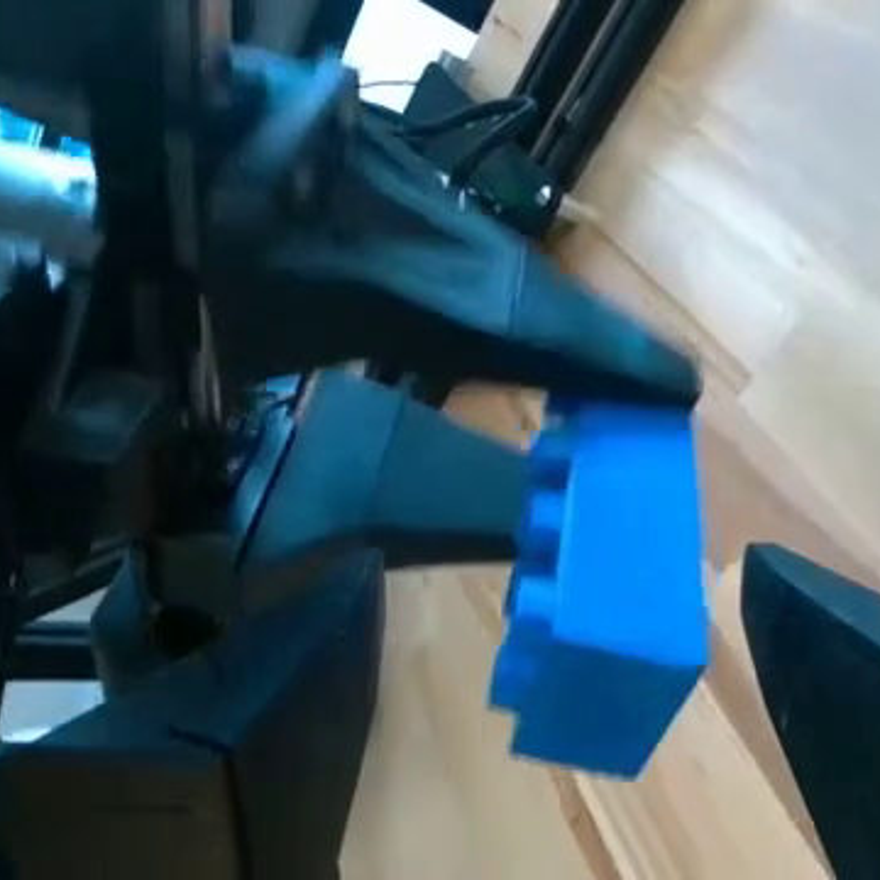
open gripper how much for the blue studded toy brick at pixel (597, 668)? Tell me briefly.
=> The breadth of the blue studded toy brick at pixel (597, 668) is about 0.026 meters.
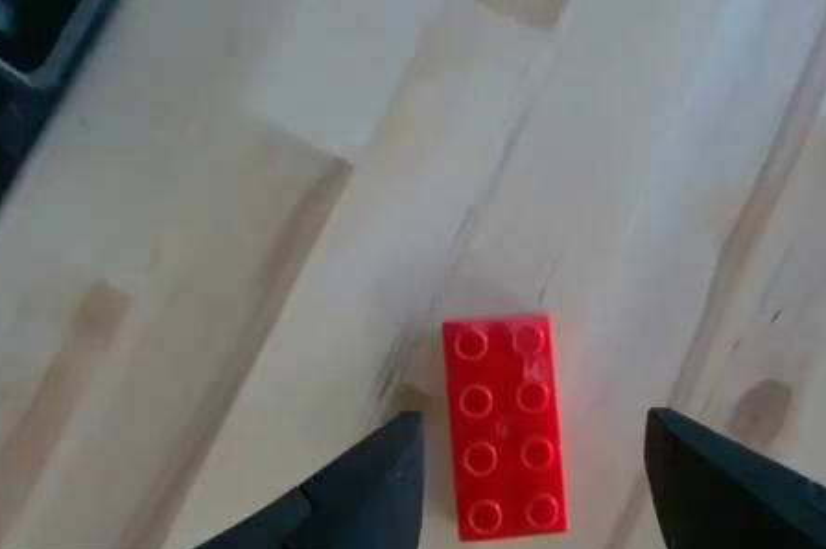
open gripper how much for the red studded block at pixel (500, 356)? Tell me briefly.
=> The breadth of the red studded block at pixel (500, 356) is about 0.031 meters.
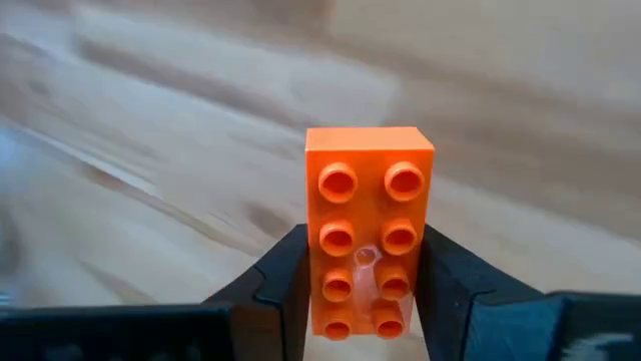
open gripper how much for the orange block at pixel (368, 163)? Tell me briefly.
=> The breadth of the orange block at pixel (368, 163) is about 0.030 meters.
